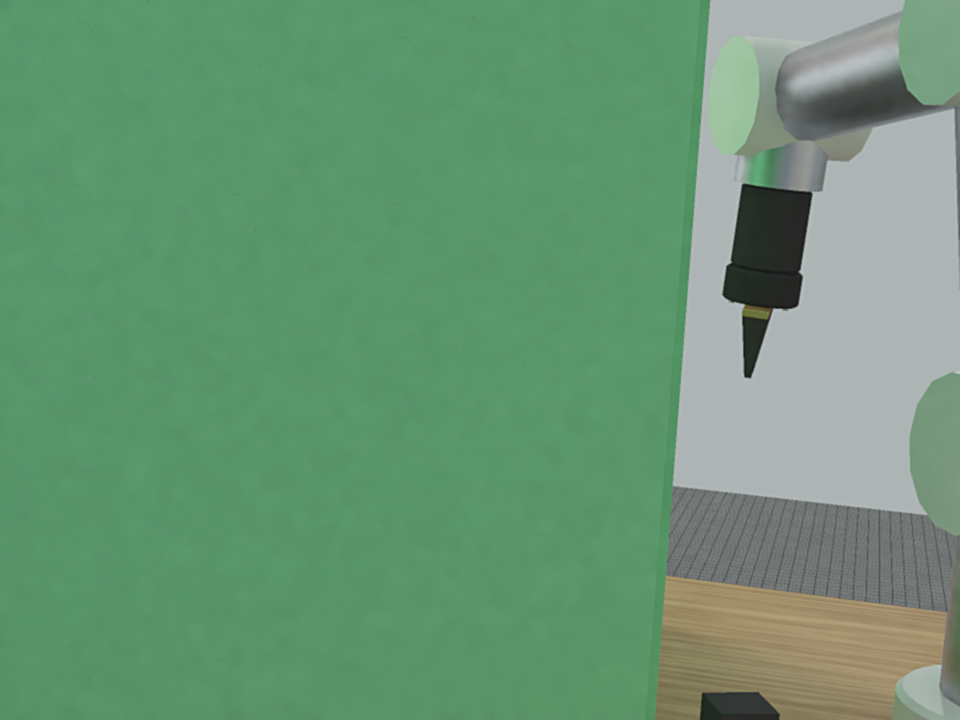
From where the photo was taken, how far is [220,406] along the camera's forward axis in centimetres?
78.6

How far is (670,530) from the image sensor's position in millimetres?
4939

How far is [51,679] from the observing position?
816mm

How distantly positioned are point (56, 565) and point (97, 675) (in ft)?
0.220

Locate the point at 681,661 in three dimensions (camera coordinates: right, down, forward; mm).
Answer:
(142, 213, 1019)

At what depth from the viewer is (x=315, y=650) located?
801 millimetres

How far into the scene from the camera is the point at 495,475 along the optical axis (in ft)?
2.555

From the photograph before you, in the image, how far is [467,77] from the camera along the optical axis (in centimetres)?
75.1

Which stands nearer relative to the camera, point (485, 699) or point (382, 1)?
point (382, 1)

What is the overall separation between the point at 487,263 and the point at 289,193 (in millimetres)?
112

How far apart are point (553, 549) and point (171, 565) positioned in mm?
213

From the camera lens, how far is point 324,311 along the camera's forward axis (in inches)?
30.47

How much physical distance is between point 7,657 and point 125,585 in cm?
8.3

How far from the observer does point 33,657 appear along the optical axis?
0.815 m

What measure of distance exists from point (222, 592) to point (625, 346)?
262 mm

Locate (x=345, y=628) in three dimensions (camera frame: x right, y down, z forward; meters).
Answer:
(-0.074, 0.149, 0.798)

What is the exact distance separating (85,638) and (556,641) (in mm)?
265

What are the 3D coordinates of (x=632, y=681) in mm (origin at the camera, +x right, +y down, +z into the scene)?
(83, 176, 789)

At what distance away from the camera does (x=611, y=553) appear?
0.780 m
